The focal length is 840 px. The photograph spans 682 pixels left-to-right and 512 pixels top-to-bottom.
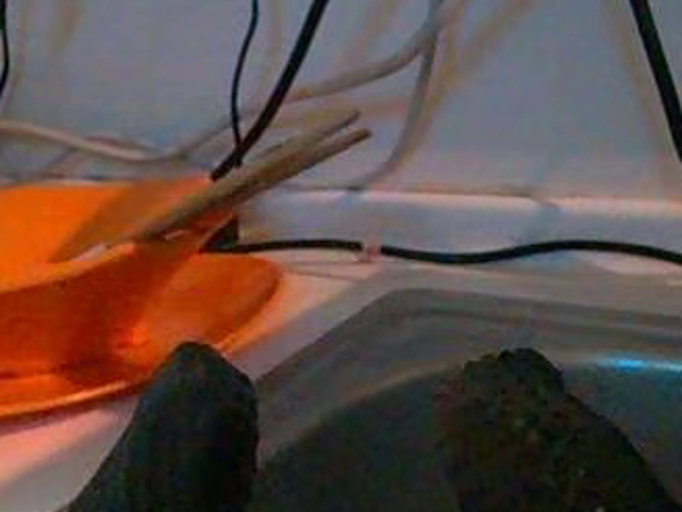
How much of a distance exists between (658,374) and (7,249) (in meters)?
0.310

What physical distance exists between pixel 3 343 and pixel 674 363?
0.845 ft

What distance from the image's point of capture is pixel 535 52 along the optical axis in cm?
40.4

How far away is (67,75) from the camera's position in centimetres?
56.0

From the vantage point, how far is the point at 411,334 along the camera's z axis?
1.193 feet

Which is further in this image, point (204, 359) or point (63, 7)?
point (63, 7)

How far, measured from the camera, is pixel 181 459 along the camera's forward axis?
7.6 centimetres

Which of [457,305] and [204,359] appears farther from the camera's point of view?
[457,305]

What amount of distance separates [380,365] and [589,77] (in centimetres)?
17.0

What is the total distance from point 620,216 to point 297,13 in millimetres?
197

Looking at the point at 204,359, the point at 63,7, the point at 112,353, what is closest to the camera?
the point at 204,359

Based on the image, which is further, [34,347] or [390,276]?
[390,276]

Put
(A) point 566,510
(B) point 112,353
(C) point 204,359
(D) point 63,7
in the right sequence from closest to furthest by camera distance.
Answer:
(A) point 566,510
(C) point 204,359
(B) point 112,353
(D) point 63,7

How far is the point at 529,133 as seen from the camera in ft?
1.379

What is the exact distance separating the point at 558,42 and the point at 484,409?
338mm

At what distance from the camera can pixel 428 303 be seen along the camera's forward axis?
39.2 cm

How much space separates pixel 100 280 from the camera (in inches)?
11.75

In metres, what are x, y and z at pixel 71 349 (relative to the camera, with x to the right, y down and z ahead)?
(-0.109, 0.038, 0.331)

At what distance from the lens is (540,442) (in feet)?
0.260

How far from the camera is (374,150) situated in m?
0.463

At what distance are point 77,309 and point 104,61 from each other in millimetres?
278

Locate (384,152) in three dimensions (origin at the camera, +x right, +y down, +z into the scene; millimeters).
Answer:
(23, -56, 461)

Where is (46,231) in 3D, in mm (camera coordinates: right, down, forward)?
(-152, -12, 424)
